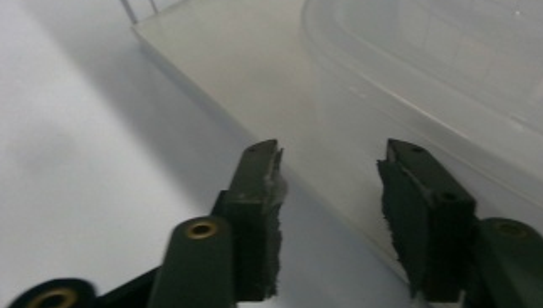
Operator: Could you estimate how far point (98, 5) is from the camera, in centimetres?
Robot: Depth: 30 cm.
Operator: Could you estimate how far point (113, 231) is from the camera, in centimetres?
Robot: Depth: 18 cm.
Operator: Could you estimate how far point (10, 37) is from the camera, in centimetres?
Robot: Depth: 28 cm.
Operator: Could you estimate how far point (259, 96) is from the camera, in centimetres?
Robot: Depth: 20 cm.
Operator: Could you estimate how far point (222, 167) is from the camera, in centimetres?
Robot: Depth: 19 cm.
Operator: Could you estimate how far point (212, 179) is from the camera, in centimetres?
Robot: Depth: 19 cm.
